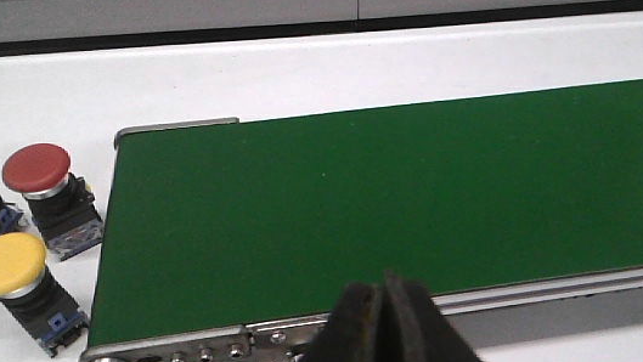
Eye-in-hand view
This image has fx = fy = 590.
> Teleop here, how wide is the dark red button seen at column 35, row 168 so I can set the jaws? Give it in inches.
1.5 in.
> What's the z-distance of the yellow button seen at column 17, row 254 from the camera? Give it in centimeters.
32.1 cm.
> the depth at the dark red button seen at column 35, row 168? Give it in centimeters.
36.1 cm.
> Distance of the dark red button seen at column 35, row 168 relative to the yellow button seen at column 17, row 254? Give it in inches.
2.5 in.
